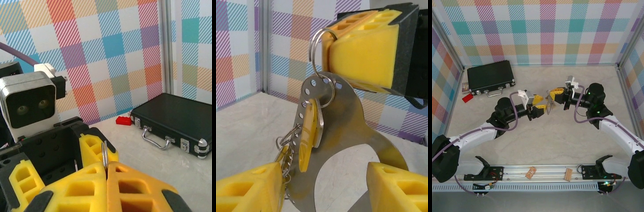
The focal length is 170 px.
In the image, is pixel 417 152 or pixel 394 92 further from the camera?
pixel 417 152

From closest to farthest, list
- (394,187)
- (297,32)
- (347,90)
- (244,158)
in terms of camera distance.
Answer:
(394,187) < (347,90) < (244,158) < (297,32)

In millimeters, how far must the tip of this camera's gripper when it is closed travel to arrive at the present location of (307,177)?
22

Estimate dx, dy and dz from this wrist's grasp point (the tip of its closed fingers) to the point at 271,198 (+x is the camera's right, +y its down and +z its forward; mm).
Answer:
(-24, 6, -15)

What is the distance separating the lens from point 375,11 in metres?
0.119

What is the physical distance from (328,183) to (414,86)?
336 millimetres

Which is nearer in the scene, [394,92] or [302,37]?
[394,92]

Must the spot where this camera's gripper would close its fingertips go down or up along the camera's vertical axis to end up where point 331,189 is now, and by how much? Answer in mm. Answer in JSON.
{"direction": "down", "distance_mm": 153}

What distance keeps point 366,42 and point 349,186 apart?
1.270 feet

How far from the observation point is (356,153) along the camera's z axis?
510 mm

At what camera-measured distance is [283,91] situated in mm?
843

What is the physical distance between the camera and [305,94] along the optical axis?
0.317ft

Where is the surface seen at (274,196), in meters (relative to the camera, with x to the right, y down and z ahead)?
(-0.022, 0.043, 0.081)

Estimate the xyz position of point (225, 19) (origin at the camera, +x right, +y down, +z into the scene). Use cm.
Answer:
(-32.5, -29.2, 57.9)

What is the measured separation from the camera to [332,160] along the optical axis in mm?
470

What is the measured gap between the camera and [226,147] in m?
0.454

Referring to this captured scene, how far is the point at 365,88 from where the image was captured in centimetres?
10.6

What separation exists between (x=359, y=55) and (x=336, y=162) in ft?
1.375

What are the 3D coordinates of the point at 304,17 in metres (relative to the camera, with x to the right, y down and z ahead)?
(-0.070, -0.346, 0.679)

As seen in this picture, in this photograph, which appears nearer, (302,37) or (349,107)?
(349,107)

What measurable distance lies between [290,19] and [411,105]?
1.916 ft

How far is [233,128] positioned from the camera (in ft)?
1.743

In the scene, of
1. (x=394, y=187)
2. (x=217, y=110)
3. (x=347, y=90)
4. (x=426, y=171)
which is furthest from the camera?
(x=217, y=110)

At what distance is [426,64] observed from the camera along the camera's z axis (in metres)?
0.131

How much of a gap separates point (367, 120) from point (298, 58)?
0.397 m

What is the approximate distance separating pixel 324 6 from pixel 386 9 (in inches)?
23.44

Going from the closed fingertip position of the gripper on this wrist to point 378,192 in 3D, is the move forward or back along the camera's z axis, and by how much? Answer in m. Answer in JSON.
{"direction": "back", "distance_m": 0.017}
